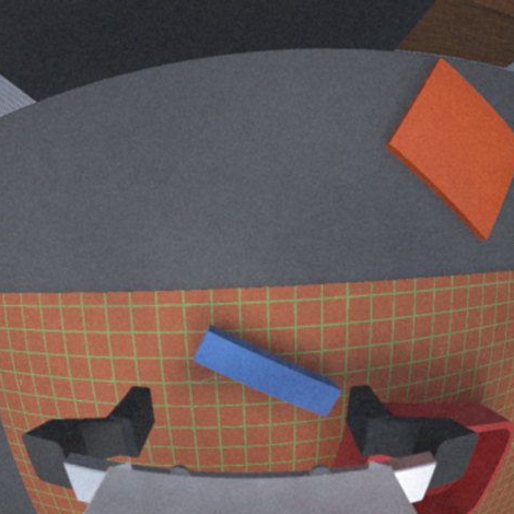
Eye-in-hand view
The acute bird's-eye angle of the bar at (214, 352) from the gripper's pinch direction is 27 degrees.
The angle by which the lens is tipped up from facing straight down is 5 degrees.
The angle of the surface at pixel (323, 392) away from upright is 90 degrees.
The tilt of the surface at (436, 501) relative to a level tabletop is 90 degrees.
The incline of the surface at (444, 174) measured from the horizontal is 0 degrees.
